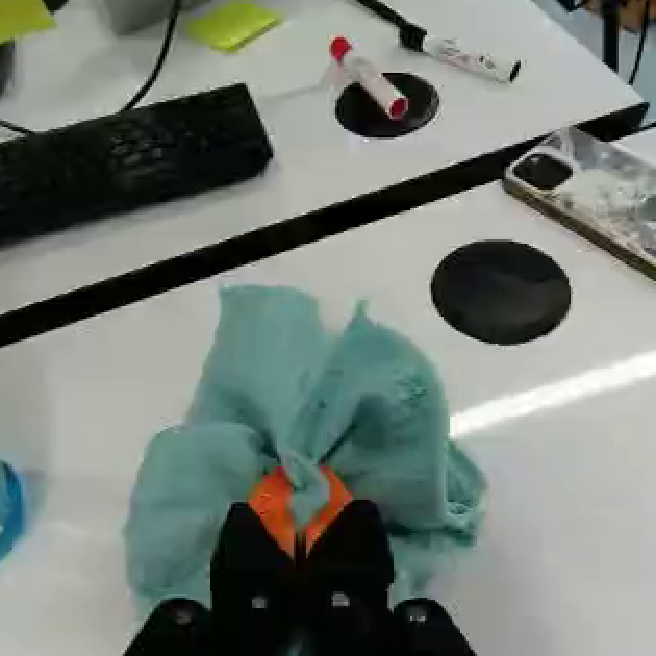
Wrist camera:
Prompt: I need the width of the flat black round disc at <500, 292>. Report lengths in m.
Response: 0.091

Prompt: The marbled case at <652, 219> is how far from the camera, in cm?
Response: 34.0

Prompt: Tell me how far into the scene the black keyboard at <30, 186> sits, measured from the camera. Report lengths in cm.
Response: 40.6

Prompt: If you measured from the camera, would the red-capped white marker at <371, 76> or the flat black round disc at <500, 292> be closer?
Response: flat black round disc

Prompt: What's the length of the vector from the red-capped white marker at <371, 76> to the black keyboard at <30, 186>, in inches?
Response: 12.0

